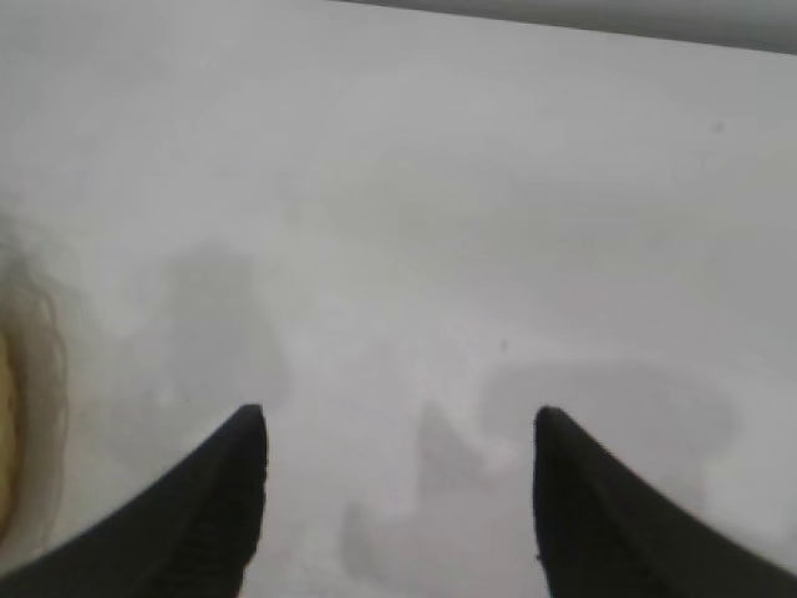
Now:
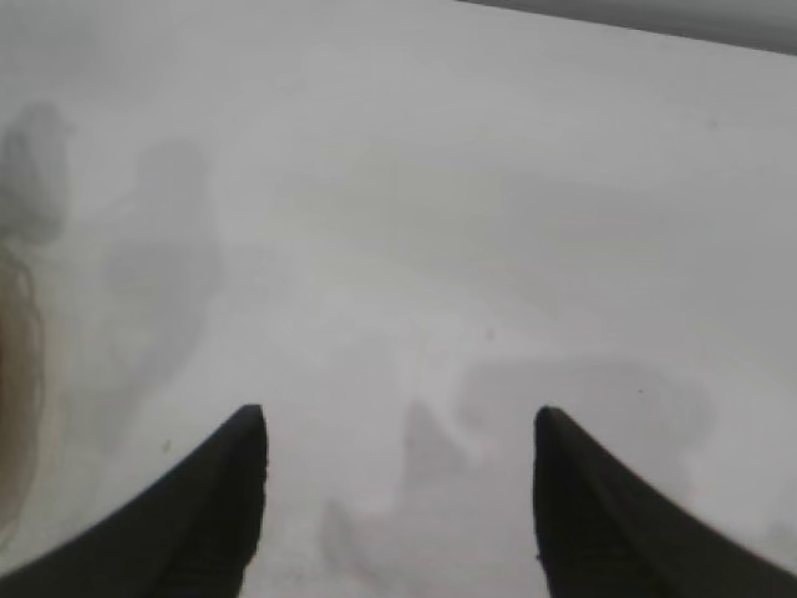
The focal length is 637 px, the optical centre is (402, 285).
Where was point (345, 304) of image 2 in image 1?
[357, 317]
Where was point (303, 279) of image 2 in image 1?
[314, 294]
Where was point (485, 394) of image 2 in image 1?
[497, 401]
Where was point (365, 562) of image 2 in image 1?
[385, 572]
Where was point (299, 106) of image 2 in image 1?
[305, 126]
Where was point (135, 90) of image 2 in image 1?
[147, 118]
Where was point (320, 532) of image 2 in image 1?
[340, 543]
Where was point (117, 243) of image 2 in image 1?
[134, 267]
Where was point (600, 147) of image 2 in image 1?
[602, 152]
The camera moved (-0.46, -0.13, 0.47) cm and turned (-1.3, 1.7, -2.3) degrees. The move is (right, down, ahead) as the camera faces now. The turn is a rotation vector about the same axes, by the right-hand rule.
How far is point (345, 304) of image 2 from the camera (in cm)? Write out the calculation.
In image 1: (357, 317)
Lens distortion: small
Corrected for the turn = (357, 317) rotated by (1.3, -1.7, 2.3) degrees = (337, 300)
Shift in x = 337 - 345 = -8 px, too small to triangulate
Estimated depth ≈ 31.6 cm
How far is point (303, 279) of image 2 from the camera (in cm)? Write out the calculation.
In image 1: (314, 294)
Lens distortion: small
Corrected for the turn = (314, 294) rotated by (1.3, -1.7, 2.3) degrees = (295, 276)
Shift in x = 295 - 303 = -8 px, too small to triangulate
Estimated depth ≈ 32.6 cm
